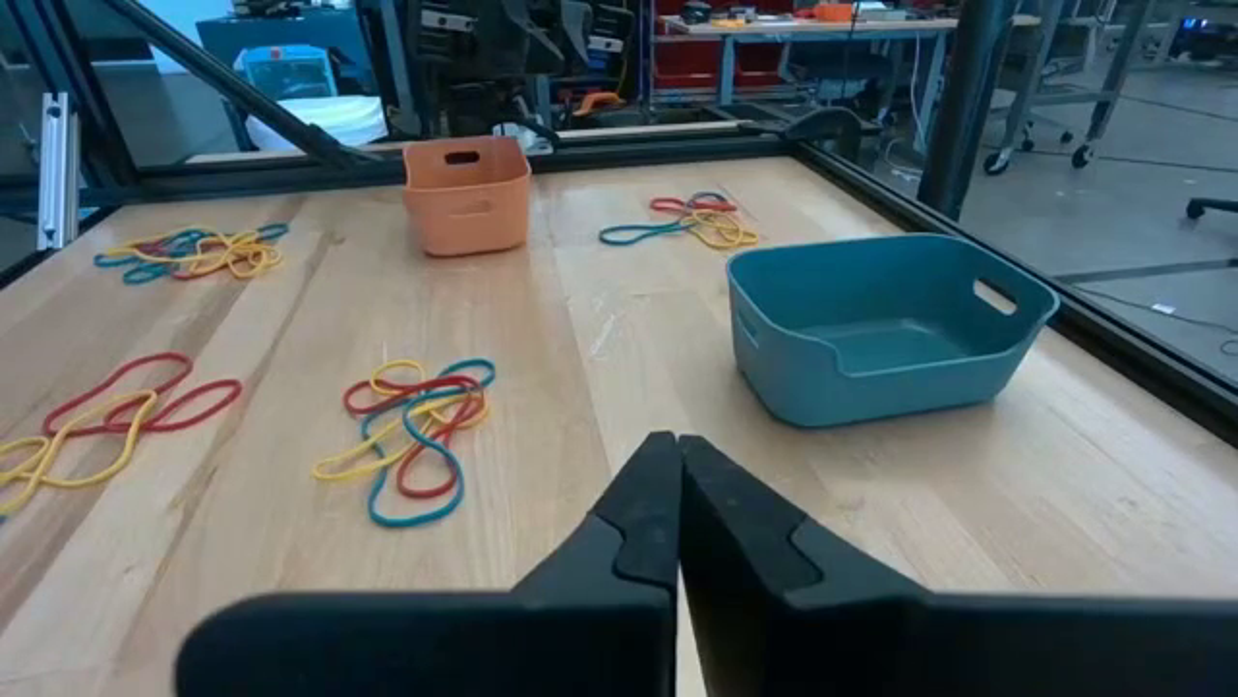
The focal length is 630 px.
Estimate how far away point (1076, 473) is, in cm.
29.1
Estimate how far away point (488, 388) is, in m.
0.357
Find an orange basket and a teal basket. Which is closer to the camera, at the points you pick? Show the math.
Orange basket: at (467, 190), depth ~ 47.2 cm
Teal basket: at (871, 337), depth ~ 38.7 cm
Comparison: 38.7 < 47.2
Answer: teal basket
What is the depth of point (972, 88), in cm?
165.0
